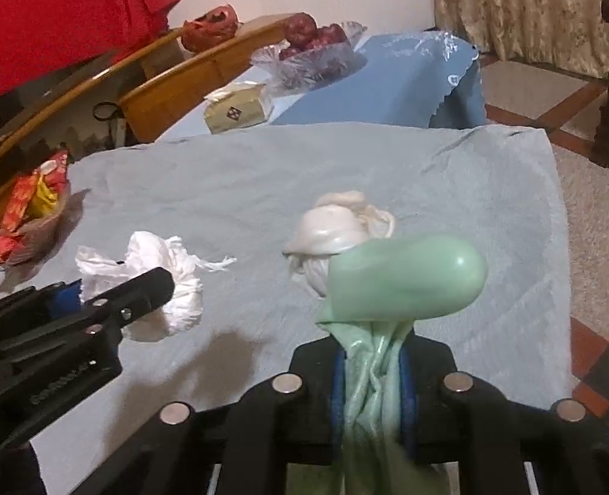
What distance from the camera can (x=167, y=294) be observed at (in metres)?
0.18

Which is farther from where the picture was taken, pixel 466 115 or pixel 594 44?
pixel 594 44

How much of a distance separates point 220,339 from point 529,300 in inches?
10.01

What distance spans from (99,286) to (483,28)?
7.973ft

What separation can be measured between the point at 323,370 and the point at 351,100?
60.4cm

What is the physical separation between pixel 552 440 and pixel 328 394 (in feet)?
0.17

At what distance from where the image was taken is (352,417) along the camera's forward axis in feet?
0.31

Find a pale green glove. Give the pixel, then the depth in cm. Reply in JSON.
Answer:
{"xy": [400, 283], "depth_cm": 8.9}

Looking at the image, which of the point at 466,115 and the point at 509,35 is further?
the point at 509,35

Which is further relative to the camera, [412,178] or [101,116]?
[101,116]

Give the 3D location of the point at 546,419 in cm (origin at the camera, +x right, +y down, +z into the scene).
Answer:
(5.0, 3.9, 6.2)

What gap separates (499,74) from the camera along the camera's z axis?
1.63 metres

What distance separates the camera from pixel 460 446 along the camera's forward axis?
0.06 m

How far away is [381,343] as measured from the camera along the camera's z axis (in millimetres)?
101

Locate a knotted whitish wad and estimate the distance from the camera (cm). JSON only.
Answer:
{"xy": [337, 229], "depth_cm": 12.7}

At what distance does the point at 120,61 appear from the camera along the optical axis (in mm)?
1070

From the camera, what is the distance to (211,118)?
2.137 ft

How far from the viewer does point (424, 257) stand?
3.30 inches

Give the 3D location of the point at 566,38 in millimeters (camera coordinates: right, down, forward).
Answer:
(1365, -1120, 1370)
